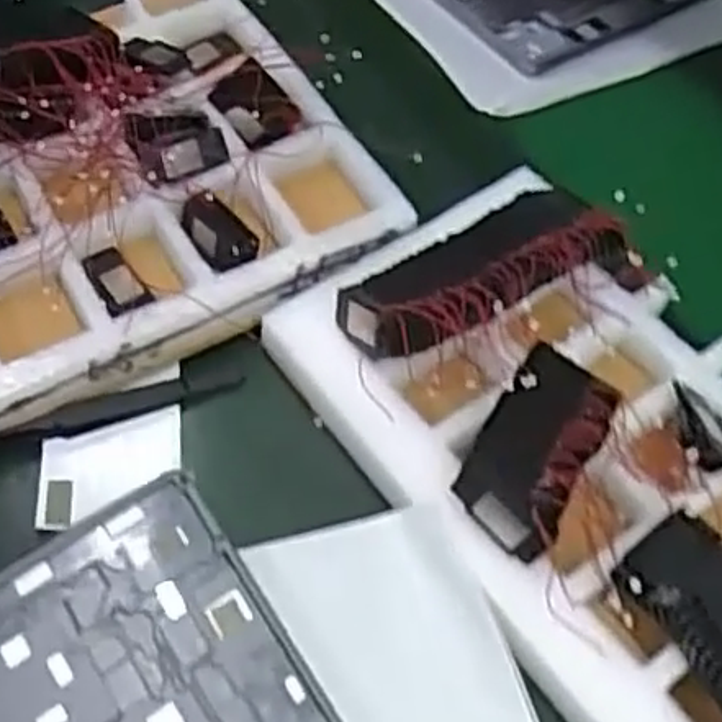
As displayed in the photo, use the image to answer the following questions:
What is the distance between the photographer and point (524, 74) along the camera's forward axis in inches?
21.67

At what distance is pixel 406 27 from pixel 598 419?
0.917 feet

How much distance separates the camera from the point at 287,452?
1.423 feet

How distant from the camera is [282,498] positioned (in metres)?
0.43

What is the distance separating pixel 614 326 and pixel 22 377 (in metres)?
0.24

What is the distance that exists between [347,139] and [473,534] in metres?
0.19

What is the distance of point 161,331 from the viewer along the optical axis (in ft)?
1.32

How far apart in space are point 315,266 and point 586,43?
0.25 m

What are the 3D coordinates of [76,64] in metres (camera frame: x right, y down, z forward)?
(-0.137, -0.143, 0.443)

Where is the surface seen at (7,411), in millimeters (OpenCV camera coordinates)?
(-142, 21, 382)

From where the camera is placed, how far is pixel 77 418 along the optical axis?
1.317ft

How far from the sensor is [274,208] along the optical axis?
17.37 inches

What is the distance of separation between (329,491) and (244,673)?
0.10 meters

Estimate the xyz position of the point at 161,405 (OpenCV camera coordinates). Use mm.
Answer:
(-85, 18, 412)

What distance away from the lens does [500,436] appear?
1.252 ft

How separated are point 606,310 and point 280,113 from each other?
171 millimetres

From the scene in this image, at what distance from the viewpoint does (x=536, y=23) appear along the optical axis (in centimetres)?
57.3

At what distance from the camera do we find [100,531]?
350mm
